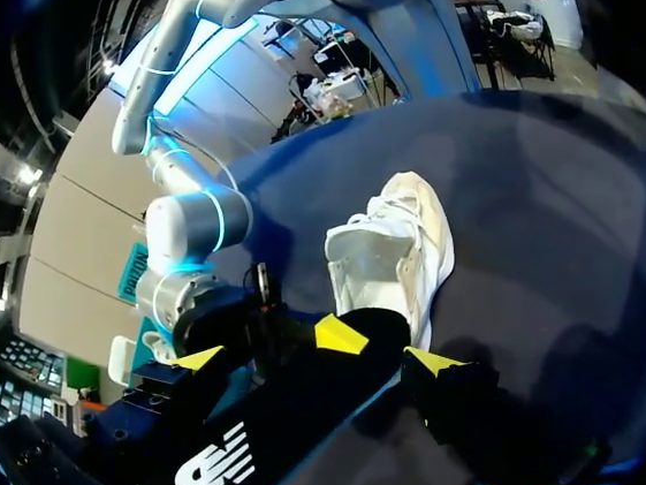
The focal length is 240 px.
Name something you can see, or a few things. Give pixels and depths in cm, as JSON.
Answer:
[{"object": "insole", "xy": [260, 438], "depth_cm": 8.4}]

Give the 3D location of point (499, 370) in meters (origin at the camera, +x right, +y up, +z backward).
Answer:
(0.200, -0.138, -0.191)

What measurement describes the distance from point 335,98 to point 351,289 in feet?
7.686

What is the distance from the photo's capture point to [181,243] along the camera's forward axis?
11.81 inches

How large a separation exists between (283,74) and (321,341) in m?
3.128

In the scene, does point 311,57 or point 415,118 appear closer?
point 415,118

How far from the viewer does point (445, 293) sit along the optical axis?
27.5 cm

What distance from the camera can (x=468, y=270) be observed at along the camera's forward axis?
10.58 inches

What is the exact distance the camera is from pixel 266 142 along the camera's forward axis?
250.2cm

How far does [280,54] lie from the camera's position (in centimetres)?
231.6

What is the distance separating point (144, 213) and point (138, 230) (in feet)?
0.722

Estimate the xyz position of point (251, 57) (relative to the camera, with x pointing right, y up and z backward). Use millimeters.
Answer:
(-771, 2107, -2066)

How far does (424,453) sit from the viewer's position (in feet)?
0.612

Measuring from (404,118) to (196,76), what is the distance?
1785mm

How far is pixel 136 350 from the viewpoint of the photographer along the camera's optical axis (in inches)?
18.94

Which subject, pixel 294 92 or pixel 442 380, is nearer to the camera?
pixel 442 380

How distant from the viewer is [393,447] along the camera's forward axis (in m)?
0.211

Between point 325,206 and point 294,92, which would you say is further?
point 294,92
